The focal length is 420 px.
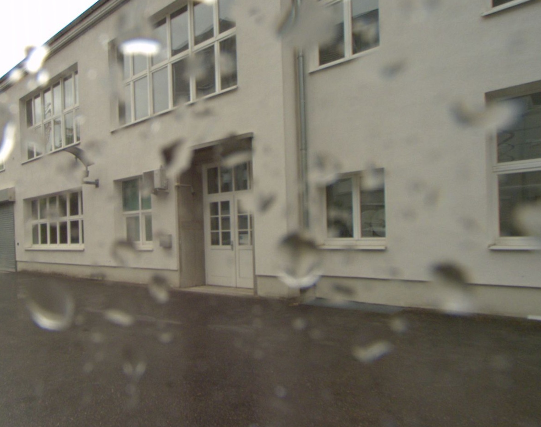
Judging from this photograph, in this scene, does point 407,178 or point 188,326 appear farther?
point 407,178

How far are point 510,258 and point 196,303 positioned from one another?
213 inches

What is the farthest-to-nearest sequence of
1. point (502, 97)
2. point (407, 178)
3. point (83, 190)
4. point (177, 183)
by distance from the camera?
point (83, 190), point (177, 183), point (407, 178), point (502, 97)

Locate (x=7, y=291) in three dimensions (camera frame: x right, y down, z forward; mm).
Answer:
(-7717, 2294, 10728)

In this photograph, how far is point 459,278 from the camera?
7.85 m

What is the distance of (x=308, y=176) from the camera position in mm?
9218

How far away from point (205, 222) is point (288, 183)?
303 cm

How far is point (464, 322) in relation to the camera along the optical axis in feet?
25.4

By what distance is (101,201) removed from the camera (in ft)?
40.5

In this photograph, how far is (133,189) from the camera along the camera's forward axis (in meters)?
12.5

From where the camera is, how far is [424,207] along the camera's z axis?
8100 millimetres

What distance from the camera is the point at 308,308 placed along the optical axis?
8.89m

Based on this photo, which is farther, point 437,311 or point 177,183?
point 177,183

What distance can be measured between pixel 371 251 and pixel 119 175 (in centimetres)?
720

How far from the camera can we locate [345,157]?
8893 mm

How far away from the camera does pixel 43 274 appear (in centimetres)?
1467

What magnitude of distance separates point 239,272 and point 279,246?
2.00 metres

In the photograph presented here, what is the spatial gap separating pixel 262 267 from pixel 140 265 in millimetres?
4071

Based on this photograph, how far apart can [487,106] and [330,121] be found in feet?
8.00

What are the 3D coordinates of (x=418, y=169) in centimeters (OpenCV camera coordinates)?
(231, -71, 818)

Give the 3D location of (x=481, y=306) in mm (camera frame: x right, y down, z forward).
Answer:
(3081, 1471, 7708)

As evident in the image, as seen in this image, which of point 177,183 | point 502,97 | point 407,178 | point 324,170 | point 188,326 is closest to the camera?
point 188,326

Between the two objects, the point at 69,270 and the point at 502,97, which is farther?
the point at 69,270
